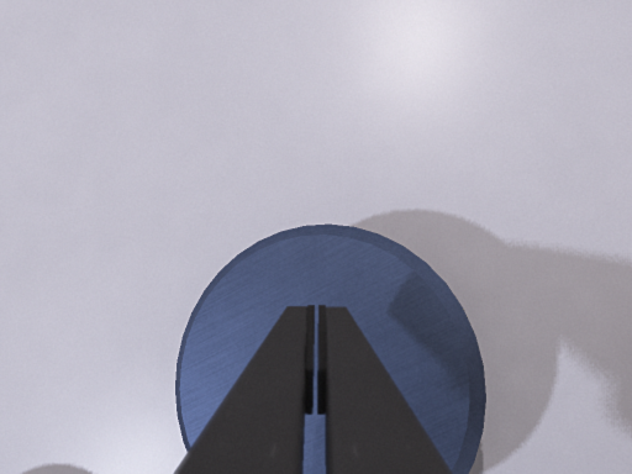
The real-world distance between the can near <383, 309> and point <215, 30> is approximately 5.8 in.
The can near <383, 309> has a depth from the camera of 4.5 in.
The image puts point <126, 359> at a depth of 6.6 in.
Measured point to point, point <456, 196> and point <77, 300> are 6.1 in apart.
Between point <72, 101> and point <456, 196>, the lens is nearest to point <456, 196>.
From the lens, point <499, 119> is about 6.0 in away.
